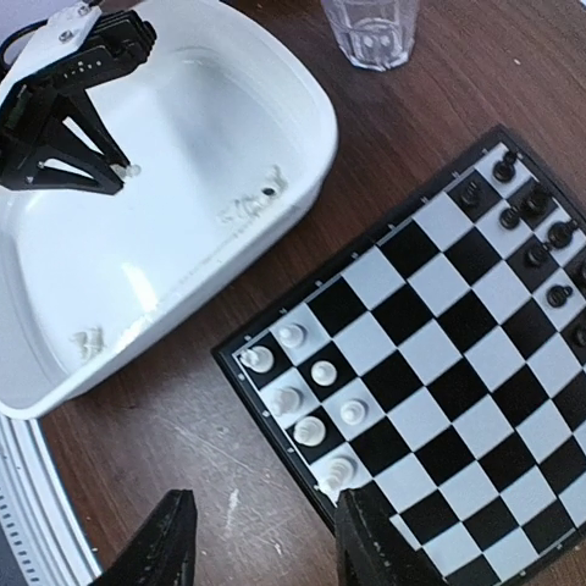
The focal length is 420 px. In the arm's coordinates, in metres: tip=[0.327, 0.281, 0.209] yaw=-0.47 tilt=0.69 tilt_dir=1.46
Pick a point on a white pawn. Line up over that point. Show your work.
White pawn: pixel (310, 430)
Going straight down, the gripper lands at: (342, 428)
Error right in the picture ≈ -0.020 m
Error up in the picture ≈ 0.001 m
Picture right, in the arm's axes = (cos(yaw), sin(yaw)) = (cos(-0.47), sin(-0.47)) = (0.892, -0.453)
Picture up, in the arm's axes = (-sin(yaw), cos(yaw)) = (0.453, 0.892)
Move = error right * picture right + error up * picture up = -0.020 * (0.892, -0.453) + 0.001 * (0.453, 0.892) = (-0.017, 0.010) m
Goal = tip + move = (0.327, 0.281) + (-0.017, 0.010) = (0.310, 0.291) m
Distance to move = sqrt((-0.017)^2 + 0.010^2) = 0.01972 m
Lined up before the move (within 0.02 m)? 0.01972 < 0.02, so yes
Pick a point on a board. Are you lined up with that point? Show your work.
Board: pixel (498, 438)
Going straight down, the gripper lands at: (342, 428)
Error right in the picture ≈ 0.106 m
Error up in the picture ≈ -0.015 m
Picture right, in the arm's axes = (cos(yaw), sin(yaw)) = (cos(-0.47), sin(-0.47)) = (0.892, -0.453)
Picture up, in the arm's axes = (-sin(yaw), cos(yaw)) = (0.453, 0.892)
Move = error right * picture right + error up * picture up = 0.106 * (0.892, -0.453) + (-0.015) * (0.453, 0.892) = (0.088, -0.061) m
Goal = tip + move = (0.327, 0.281) + (0.088, -0.061) = (0.415, 0.220) m
Distance to move = sqrt(0.088^2 + (-0.061)^2) = 0.107 m
Lined up (within 0.02 m)? 0.107 >= 0.02, so no
